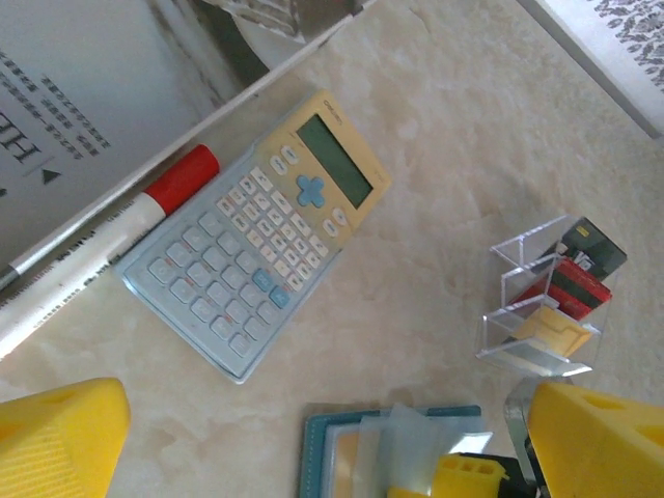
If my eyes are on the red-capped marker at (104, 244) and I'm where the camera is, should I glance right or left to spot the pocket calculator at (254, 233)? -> right
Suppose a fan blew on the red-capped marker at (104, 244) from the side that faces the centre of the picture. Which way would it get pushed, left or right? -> left
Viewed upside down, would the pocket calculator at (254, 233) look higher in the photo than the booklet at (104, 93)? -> yes
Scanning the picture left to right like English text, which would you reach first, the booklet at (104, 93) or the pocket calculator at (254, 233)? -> the booklet
